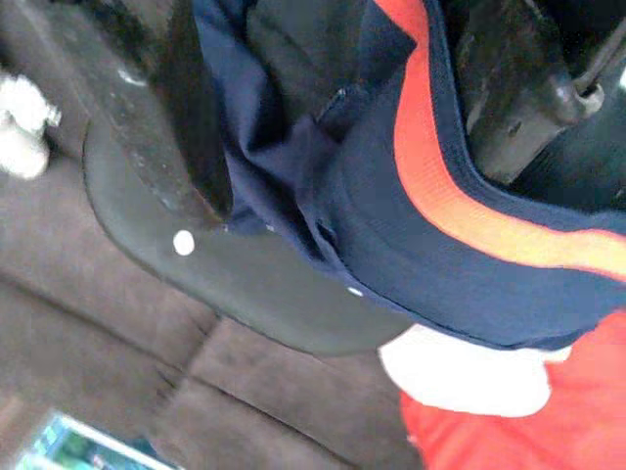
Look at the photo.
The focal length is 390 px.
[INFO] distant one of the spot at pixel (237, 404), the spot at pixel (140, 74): The spot at pixel (237, 404).
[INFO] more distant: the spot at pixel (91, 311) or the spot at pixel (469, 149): The spot at pixel (91, 311).
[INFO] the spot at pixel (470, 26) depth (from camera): 6.6 centimeters.
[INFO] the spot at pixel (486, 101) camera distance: 6.4 centimeters.
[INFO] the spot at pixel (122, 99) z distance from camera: 5.7 centimeters.
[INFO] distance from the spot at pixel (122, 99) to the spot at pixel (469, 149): 5.7 centimeters.
